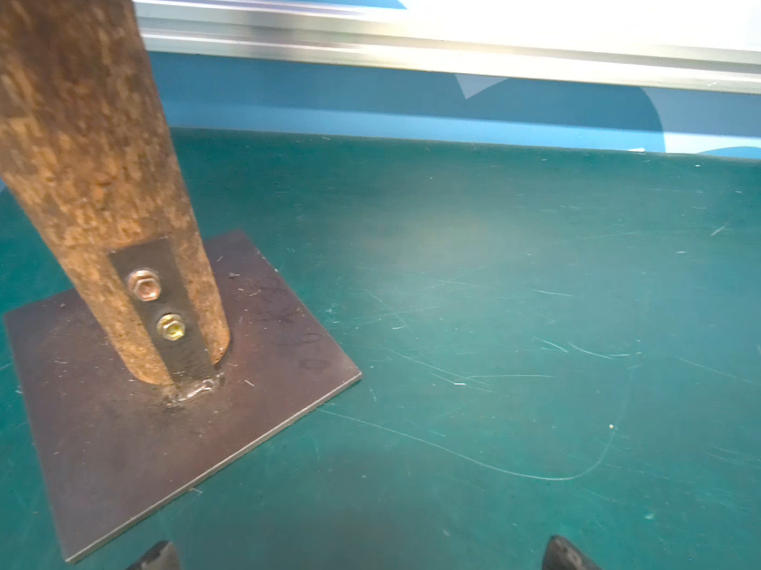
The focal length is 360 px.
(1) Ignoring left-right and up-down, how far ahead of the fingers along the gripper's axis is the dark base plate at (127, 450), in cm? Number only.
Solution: 5.9
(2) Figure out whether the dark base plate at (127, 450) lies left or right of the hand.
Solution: left
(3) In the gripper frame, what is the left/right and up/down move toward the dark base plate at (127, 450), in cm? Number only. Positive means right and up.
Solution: [-10.1, -2.3]
